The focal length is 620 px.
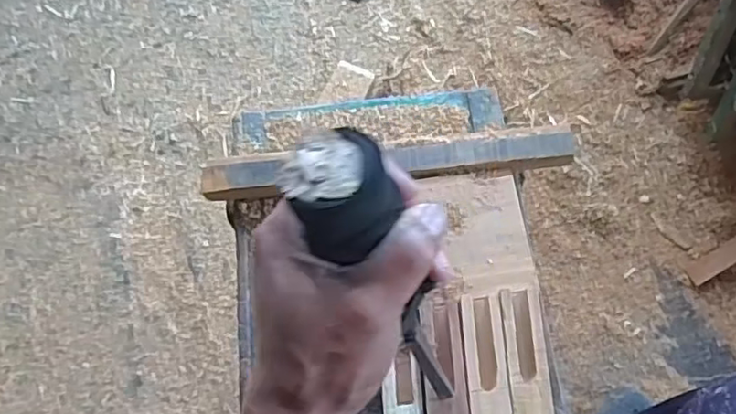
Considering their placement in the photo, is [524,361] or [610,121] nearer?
[524,361]

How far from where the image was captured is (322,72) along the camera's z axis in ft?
3.838

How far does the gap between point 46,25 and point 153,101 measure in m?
0.278

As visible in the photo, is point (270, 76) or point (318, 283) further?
point (270, 76)

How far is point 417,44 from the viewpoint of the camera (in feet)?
3.842

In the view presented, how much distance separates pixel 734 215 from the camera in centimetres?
100.6

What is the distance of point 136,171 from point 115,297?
0.716ft

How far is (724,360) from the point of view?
37.51 inches

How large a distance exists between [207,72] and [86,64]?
22.6cm

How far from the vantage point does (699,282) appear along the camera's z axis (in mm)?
993

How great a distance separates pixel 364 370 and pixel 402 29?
1011 mm

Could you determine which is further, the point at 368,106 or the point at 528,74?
the point at 528,74

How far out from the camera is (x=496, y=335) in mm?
474

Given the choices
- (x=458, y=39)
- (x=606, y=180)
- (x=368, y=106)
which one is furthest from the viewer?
(x=458, y=39)

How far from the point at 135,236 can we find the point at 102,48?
1.248 ft

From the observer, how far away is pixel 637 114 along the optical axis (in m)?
1.085

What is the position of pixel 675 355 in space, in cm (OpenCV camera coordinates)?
(49.6, 24.0, 96.6)

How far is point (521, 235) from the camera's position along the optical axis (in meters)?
0.524

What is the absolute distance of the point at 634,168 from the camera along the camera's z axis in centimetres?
105.7

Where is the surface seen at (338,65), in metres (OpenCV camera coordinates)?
(-0.050, -0.263, 1.157)

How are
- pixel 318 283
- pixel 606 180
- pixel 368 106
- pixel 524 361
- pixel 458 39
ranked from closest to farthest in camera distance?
pixel 318 283 → pixel 524 361 → pixel 368 106 → pixel 606 180 → pixel 458 39

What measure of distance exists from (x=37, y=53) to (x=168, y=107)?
28.2 centimetres

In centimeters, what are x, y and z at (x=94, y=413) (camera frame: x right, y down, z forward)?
(-40.2, 30.7, 104.1)
